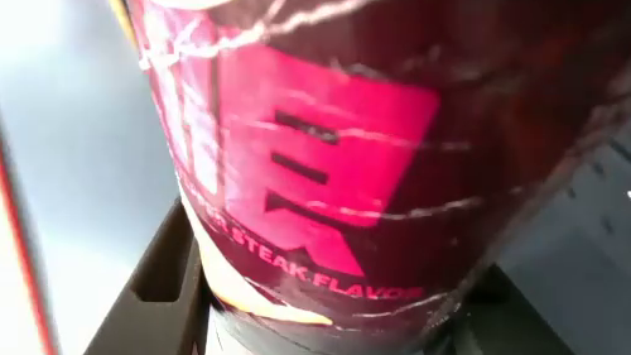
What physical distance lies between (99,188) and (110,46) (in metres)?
0.138

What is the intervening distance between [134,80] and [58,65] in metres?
0.074

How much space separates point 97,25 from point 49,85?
0.071 m

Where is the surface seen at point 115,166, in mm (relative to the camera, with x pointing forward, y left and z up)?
(280, 140, 8)

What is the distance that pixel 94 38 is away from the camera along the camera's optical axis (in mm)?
344

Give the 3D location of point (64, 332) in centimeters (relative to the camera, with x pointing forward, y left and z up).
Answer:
(22.2, 14.3, -8.9)

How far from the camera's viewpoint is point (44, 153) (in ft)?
0.936

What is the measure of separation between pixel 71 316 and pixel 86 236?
0.165 ft

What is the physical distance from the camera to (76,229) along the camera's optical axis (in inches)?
10.06

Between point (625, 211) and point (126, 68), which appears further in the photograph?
point (126, 68)

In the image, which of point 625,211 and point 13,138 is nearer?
point 625,211

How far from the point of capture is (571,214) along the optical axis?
0.243 m

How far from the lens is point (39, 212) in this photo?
26.1cm

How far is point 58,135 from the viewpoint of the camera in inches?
11.55

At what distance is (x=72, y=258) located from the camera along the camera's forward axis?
0.245 metres

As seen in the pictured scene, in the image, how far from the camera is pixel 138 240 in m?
0.252
